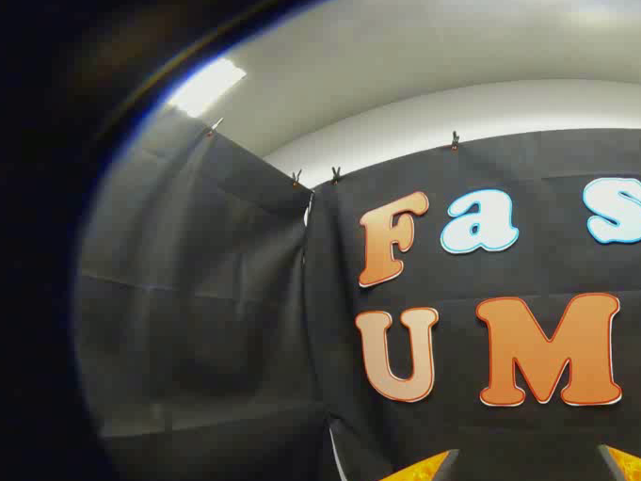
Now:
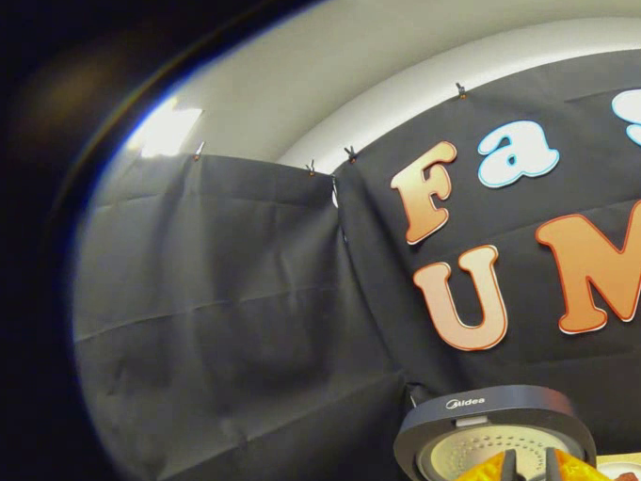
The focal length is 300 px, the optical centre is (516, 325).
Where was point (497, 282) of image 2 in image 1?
[431, 344]
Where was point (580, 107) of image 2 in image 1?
[554, 187]
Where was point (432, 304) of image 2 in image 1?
[367, 349]
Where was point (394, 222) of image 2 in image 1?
[352, 260]
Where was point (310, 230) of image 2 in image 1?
[275, 241]
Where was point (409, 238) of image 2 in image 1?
[362, 280]
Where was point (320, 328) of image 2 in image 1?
[259, 344]
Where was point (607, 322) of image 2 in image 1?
[524, 401]
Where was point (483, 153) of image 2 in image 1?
[451, 215]
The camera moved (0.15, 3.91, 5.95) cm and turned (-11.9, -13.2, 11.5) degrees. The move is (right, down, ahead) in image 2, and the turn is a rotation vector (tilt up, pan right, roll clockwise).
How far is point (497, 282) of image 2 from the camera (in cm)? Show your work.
Same point in image 1: (431, 344)
Lens distortion: small
Corrected for the turn = (431, 344) rotated by (11.9, 13.2, -11.5) degrees = (501, 291)
Disparity in y = 291 - 282 = 9 px, too small to triangulate
Estimated depth: about 79.4 cm
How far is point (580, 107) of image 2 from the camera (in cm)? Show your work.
Same point in image 1: (554, 187)
Lens distortion: too large to triangulate
Estimated depth: about 60.2 cm
